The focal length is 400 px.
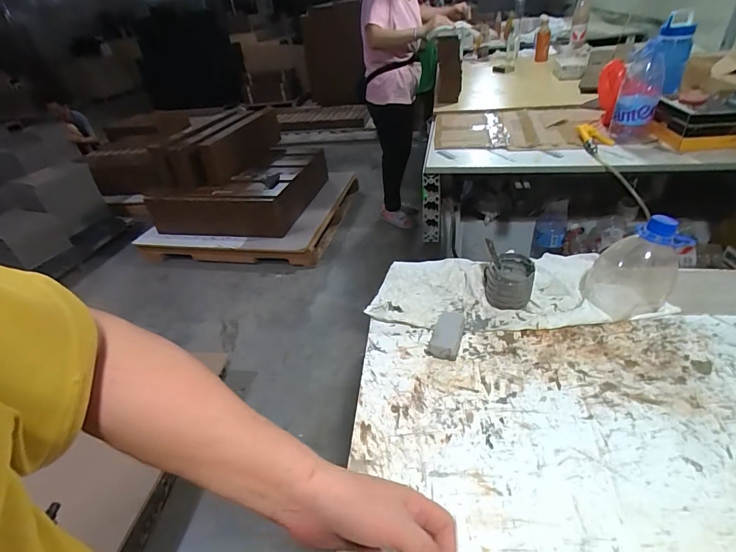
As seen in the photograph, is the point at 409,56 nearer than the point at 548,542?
No

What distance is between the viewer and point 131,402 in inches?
10.84

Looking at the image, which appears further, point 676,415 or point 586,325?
point 586,325

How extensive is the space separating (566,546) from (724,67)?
1.667 m

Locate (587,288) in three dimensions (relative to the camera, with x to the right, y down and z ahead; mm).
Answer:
(329, 19, 593)

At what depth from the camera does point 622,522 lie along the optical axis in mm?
349

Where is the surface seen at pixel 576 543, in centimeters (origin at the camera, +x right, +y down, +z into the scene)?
(17.9, 22.9, 33.9)

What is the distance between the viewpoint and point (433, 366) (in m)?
0.510

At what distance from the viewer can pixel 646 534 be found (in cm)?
34.0

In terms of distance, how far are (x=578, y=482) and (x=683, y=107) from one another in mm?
1233

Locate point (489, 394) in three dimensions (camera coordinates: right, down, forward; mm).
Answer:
(144, 140, 469)

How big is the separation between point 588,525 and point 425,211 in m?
1.030

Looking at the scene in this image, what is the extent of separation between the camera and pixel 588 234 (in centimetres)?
147.9

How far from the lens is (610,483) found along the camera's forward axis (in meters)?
0.377

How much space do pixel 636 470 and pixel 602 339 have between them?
180 mm

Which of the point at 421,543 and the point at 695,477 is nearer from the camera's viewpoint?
the point at 421,543

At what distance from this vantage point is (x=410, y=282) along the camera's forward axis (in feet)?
2.179

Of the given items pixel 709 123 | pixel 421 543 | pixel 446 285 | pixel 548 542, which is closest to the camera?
pixel 421 543

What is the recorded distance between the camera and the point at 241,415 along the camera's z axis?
29.3 cm

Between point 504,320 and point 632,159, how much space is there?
2.776 feet

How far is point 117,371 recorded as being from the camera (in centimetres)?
27.4

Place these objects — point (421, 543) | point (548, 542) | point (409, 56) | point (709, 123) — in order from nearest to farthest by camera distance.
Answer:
point (421, 543) < point (548, 542) < point (709, 123) < point (409, 56)

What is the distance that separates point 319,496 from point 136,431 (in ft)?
0.448
